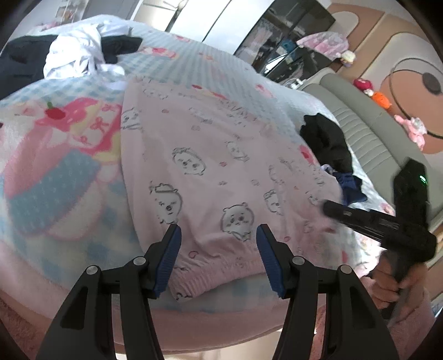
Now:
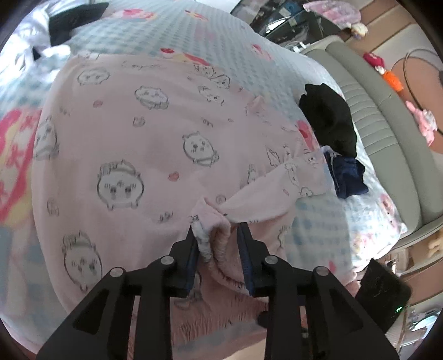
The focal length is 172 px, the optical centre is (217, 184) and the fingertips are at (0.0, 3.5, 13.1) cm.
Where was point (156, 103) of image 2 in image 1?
[204, 119]
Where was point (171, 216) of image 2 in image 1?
[226, 184]
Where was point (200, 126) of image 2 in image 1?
[233, 138]
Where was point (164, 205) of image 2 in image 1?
[220, 178]
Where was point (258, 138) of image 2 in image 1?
[272, 151]
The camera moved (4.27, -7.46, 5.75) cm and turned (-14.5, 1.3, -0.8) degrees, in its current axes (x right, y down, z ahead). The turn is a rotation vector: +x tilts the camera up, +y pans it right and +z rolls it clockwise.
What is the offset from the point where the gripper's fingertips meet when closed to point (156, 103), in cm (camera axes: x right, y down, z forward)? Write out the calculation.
Same point in image 1: (204, 119)
Lens distortion: too large to triangulate
Depth by eye ≈ 16.9 cm
Right of the camera ≈ -6.8 cm
Down from the camera ≈ -9.2 cm
From the fingertips = (right, down, depth) − fingertips = (-6.8, -9.2, 16.9) − (0.0, 3.5, 13.1) = (-6.8, -12.7, 3.8) cm
If I closed now, would that point be between the fingertips? no
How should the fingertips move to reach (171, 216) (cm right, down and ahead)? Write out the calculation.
Same point in image 1: (226, 184)
Lens distortion: small
Without the rotation = (226, 184) rotated by (14.5, -1.3, 0.8) degrees = (223, 140)
Shift in y = 140 − 216 = -76 px
Pixels from centre = 140 − 184 = -44 px
Depth = (focal length × move down − pixels from centre × move ahead) ÷ shift = (172 × (-7.46) − (-44) × 5.75) ÷ (-76) = (-1283.12 − (-253)) ÷ (-76) = -1030.12 ÷ (-76) = 13.6 cm
Right of the camera ≈ -3.8 cm
Down from the camera ≈ 2.6 cm
From the fingertips = (right, down, depth) − fingertips = (-3.8, 2.6, 13.6) − (0.0, 3.5, 13.1) = (-3.8, -0.9, 0.5) cm
If I closed now, would that point be between the fingertips? maybe
